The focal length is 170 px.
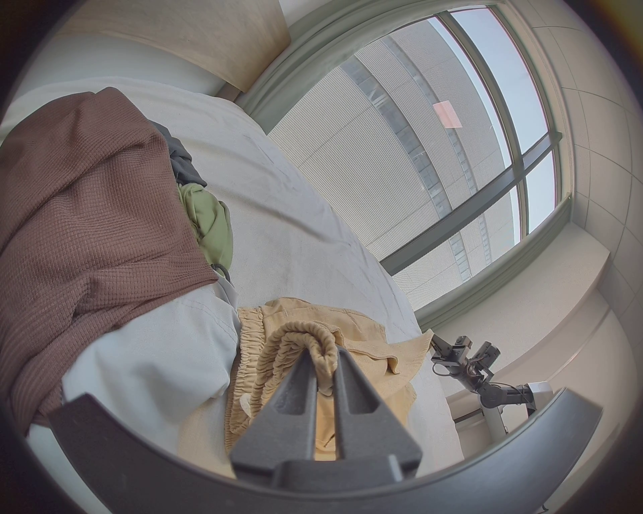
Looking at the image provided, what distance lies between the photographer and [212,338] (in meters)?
0.107

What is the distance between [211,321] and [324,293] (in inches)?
10.20

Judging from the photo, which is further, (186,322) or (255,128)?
(255,128)

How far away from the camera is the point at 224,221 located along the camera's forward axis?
191 millimetres

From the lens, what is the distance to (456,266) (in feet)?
4.669

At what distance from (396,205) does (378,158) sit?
0.374m

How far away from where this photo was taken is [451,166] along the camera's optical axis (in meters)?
1.036

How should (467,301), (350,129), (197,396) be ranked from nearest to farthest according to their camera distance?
(197,396)
(350,129)
(467,301)

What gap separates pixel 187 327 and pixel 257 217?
0.257 meters

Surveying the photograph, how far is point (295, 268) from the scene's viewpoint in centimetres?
32.6

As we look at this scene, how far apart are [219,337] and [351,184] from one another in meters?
1.181

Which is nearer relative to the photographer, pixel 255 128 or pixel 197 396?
pixel 197 396

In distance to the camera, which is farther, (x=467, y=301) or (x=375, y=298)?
(x=467, y=301)

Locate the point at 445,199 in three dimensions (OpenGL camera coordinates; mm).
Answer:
(1030, 473, -1189)

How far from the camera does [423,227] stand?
4.352ft

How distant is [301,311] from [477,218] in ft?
5.628

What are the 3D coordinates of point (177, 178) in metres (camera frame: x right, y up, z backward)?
(-0.144, 0.080, -0.134)

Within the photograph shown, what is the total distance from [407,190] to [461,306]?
144.8 centimetres

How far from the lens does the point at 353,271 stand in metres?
0.597

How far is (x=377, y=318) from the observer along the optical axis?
526 mm

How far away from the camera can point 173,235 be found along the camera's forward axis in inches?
4.44

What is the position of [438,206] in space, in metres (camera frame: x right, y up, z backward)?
(0.974, 0.419, -1.223)

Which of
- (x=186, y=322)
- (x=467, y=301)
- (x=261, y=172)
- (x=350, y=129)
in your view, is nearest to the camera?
(x=186, y=322)
